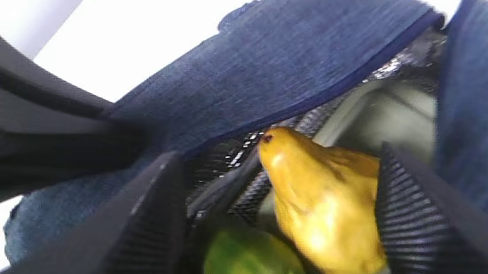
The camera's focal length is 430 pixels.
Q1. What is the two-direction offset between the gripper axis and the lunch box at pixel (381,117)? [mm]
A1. It's 70 millimeters right and 66 millimeters down.

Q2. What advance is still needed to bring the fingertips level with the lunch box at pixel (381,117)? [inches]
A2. 6.2 inches from the fingertips.

